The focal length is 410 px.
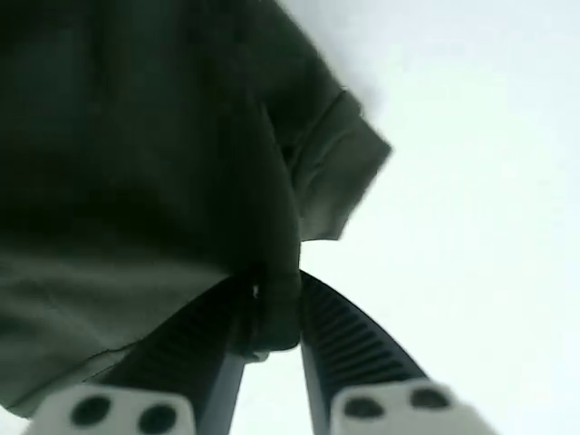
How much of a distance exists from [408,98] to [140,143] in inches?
3.85

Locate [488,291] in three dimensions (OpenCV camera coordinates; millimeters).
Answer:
(88, 34, 192)

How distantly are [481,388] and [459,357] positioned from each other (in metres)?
0.026

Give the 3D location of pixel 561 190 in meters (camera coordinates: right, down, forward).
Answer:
(0.112, -0.012, 0.176)

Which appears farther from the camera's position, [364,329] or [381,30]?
[381,30]

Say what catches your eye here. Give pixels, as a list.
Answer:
- short sleeve [340,173]

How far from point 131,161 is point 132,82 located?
0.025 m

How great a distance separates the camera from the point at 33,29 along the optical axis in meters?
0.121

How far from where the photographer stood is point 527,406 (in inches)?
8.81

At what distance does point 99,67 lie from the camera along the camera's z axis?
0.419 feet

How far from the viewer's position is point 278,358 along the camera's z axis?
19.6cm

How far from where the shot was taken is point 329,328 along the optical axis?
0.103m

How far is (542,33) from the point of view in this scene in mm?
149

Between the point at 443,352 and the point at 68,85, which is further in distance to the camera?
the point at 443,352

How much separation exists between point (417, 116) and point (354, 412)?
4.61 inches

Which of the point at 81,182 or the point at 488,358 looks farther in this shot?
the point at 488,358

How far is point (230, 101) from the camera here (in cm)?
13.3

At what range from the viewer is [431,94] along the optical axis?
0.507 feet
